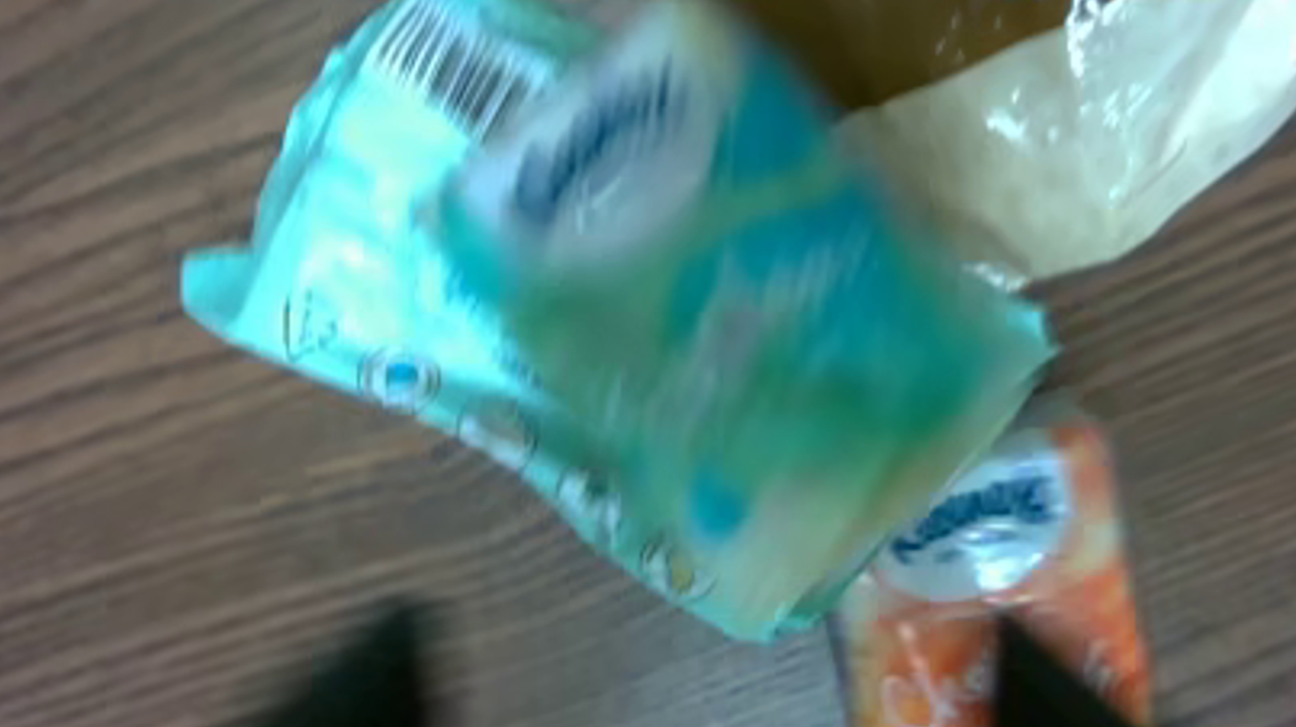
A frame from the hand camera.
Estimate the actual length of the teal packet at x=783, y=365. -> 7 cm
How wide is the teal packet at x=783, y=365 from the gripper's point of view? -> 5 cm
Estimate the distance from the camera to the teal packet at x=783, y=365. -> 13 cm
